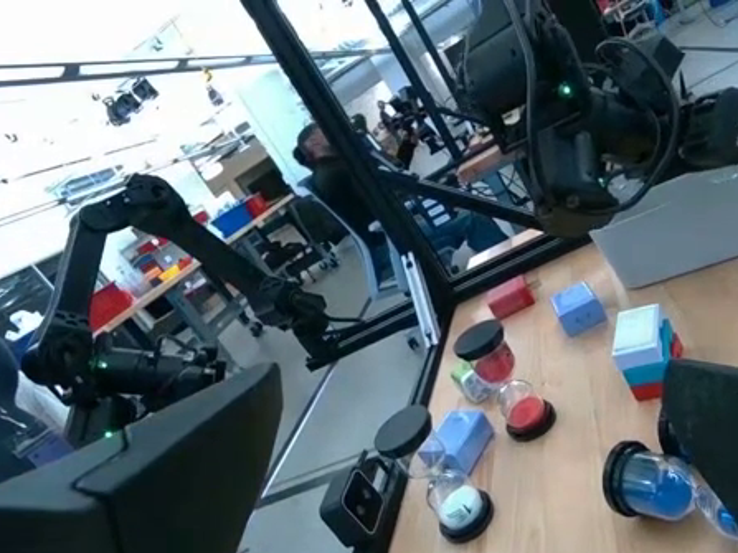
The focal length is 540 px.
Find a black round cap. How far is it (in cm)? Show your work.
Location: (403, 431)
Opposite edges: (383, 453), (426, 410)
Apparent size = √((426 - 383)² + (453 - 410)²) = 61 px
Real size ≈ 4.3 cm
Distance = focal length · real size / apparent size = 540 · 4.3 / 61 = 38.1 cm
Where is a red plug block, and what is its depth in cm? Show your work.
Location: (509, 297)
Opposite edges: (489, 308), (529, 288)
Apparent size = √((529 - 489)² + (308 - 288)²) = 45 px
Real size ≈ 5.8 cm
Distance = focal length · real size / apparent size = 540 · 5.8 / 45 = 69.6 cm
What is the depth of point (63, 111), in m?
4.209
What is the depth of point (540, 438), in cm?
45.3
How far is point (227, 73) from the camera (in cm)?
470.1
